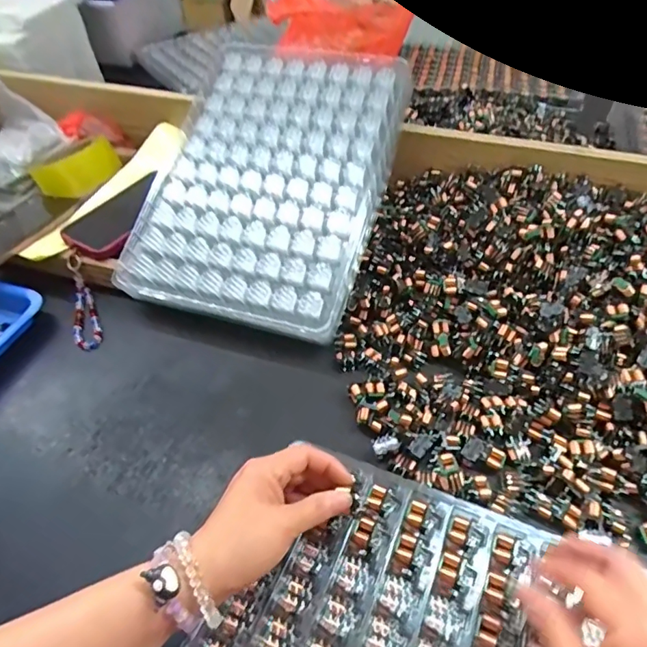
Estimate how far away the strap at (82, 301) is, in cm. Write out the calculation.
Opposite edges: (77, 254), (85, 351)
Physical span: about 11.1 cm
Span in the image = sqrt((85 - 77)^2 + (351 - 254)^2) = 97 px
Focal length: about 480 px
Depth = focal length * physical span / span in the image = 480 * 11.1 / 97 = 54.9 cm
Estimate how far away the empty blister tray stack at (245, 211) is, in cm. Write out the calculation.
Opposite edges: (310, 52), (220, 317)
Physical span: about 32.0 cm
Span in the image = sqrt((310 - 220)^2 + (317 - 52)^2) = 280 px
Depth = focal length * physical span / span in the image = 480 * 32.0 / 280 = 54.9 cm
